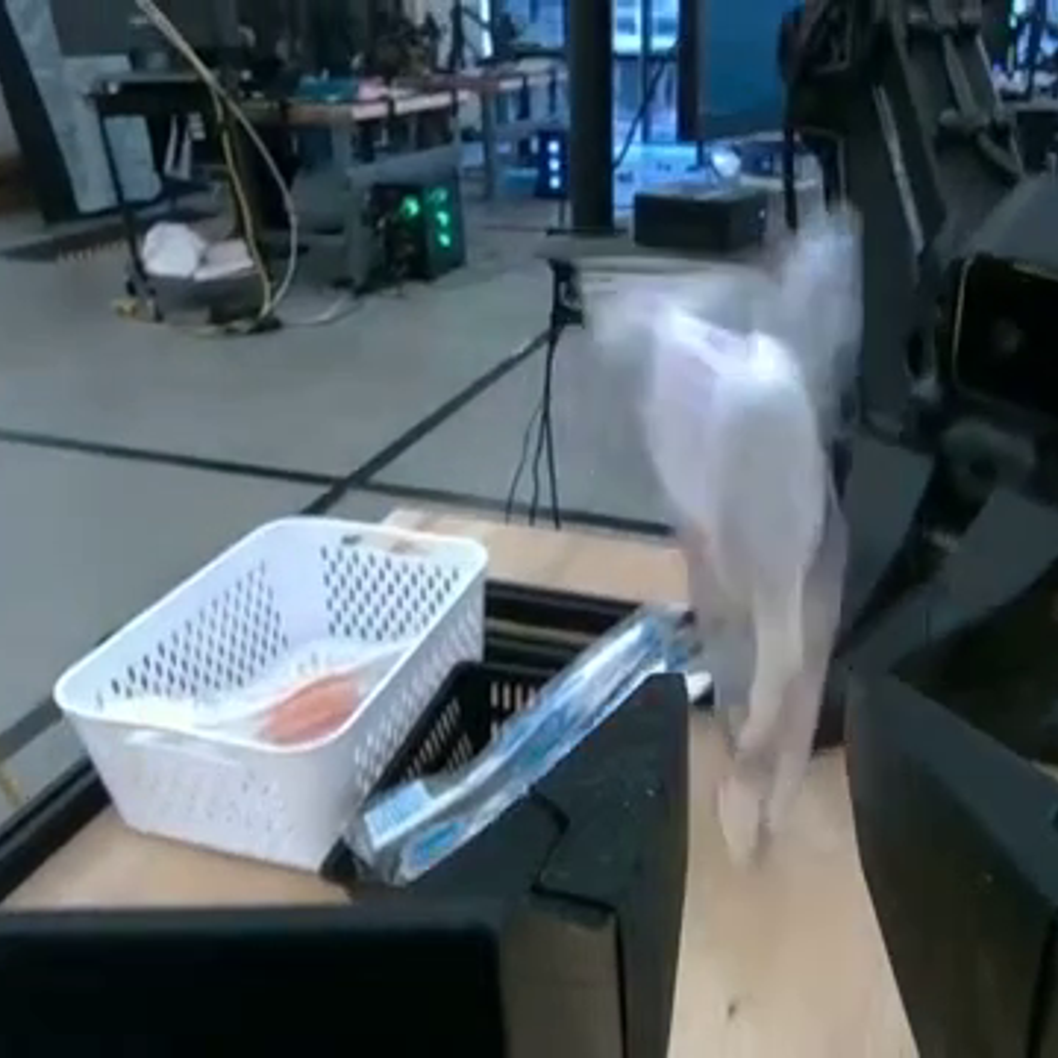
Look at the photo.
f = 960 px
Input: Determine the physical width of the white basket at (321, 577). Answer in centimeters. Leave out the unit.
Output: 20.3
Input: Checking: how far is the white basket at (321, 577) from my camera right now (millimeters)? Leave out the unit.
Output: 587
